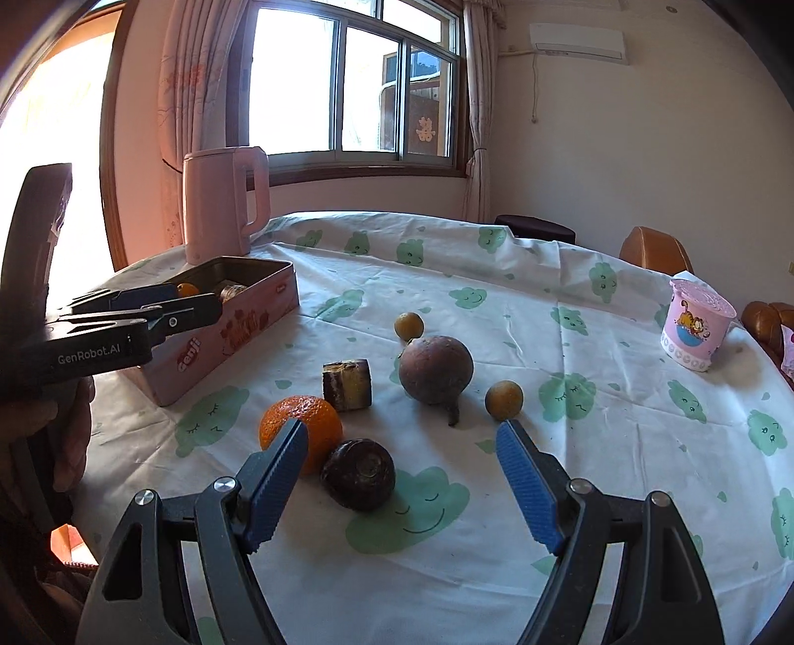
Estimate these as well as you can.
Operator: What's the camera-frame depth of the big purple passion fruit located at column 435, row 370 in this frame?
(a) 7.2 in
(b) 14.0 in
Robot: a
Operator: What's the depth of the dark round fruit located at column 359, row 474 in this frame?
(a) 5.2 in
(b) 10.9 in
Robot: a
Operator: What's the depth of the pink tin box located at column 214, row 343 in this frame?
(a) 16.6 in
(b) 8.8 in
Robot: b
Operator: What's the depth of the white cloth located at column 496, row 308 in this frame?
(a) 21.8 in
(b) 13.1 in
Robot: b
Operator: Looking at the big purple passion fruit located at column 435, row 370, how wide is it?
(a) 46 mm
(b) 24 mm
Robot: a
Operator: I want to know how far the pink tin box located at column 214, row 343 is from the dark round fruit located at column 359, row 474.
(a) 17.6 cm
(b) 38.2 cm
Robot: a
